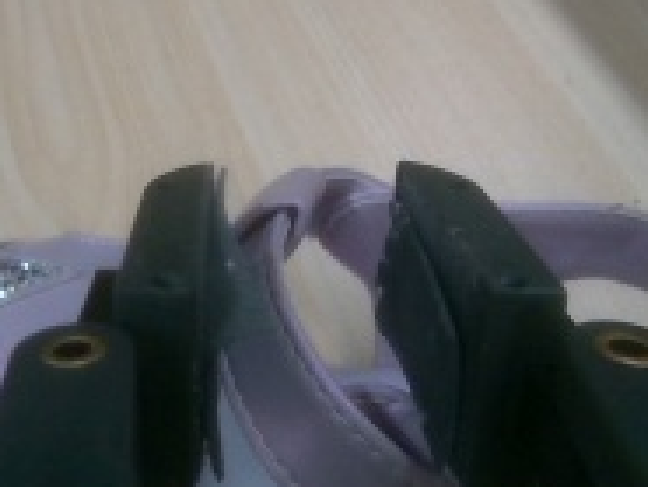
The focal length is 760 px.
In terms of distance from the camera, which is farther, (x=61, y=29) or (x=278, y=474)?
(x=61, y=29)

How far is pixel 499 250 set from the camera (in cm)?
8.4

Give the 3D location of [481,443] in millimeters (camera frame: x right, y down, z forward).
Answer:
(15, 20, 81)

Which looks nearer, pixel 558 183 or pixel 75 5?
pixel 558 183

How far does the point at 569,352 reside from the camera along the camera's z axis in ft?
0.241

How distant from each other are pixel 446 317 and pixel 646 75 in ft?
0.475

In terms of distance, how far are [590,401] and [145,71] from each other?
0.565ft

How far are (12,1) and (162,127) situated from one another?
0.255 ft

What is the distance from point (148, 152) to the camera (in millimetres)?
197

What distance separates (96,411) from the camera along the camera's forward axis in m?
0.060

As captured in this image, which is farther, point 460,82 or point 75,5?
point 75,5

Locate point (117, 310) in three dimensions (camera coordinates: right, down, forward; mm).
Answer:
(-20, 6, 73)

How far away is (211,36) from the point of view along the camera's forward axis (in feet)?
0.707

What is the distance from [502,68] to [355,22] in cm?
4.3

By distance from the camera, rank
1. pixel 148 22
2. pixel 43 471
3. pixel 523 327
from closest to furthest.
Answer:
pixel 43 471 < pixel 523 327 < pixel 148 22

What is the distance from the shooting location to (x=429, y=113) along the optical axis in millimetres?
198

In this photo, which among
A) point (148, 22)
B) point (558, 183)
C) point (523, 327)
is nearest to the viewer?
point (523, 327)

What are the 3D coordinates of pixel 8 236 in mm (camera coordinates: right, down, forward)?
(-81, -2, 187)

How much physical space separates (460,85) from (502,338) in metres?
0.136

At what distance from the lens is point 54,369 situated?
0.064 m

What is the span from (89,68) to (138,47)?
1.6 centimetres

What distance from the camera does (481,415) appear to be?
8.0 centimetres

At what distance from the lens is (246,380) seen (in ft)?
0.310
